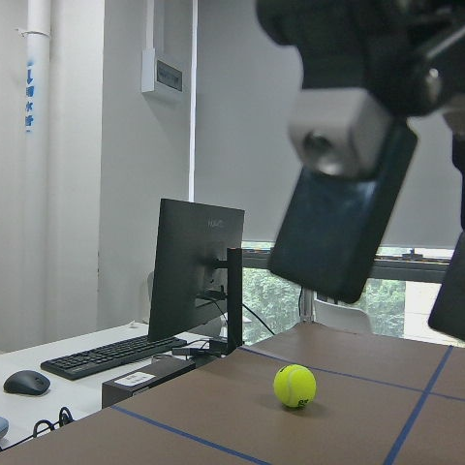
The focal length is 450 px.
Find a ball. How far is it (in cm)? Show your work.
Location: (294, 382)
Opposite edges: (273, 386), (316, 386)
Apparent size = 316 - 273 = 43 px
Physical size ~ 6.8 cm
Distance = focal length * physical size / apparent size = 450 * 6.8 / 43 = 71.2 cm
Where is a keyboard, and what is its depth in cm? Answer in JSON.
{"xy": [78, 365], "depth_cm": 116.4}
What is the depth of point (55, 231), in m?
2.381
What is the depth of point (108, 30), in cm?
227.2
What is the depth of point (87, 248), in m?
2.290
